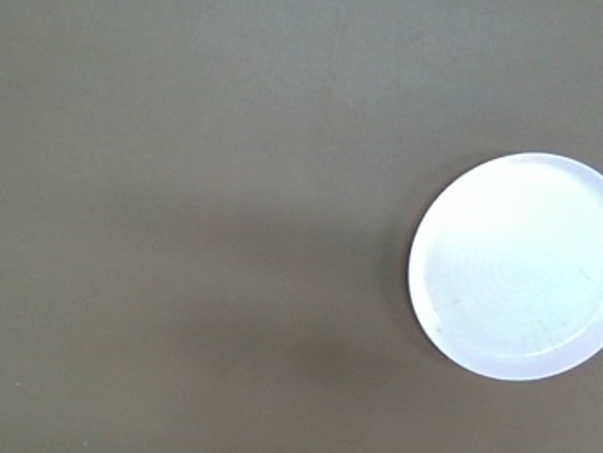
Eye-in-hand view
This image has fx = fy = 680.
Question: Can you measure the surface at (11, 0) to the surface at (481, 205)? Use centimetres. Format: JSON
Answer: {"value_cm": 39.3}

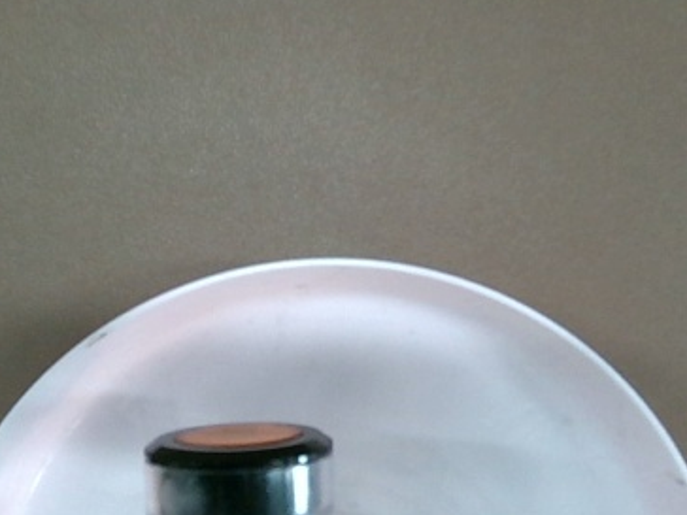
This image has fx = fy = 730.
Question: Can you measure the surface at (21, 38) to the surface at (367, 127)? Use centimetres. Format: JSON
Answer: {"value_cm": 8.6}

